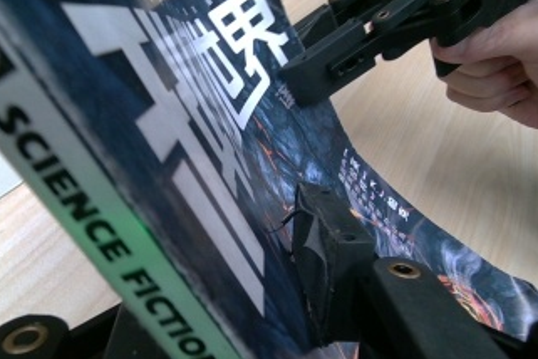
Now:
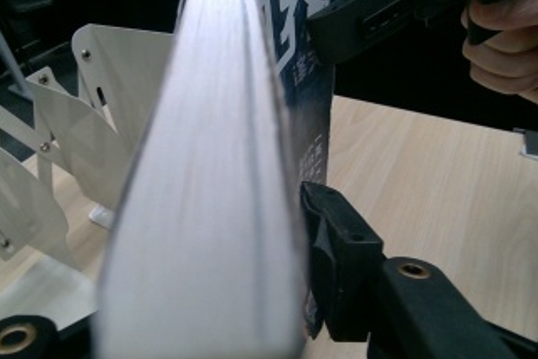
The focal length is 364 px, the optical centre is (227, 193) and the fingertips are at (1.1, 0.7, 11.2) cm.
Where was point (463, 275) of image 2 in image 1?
[431, 187]
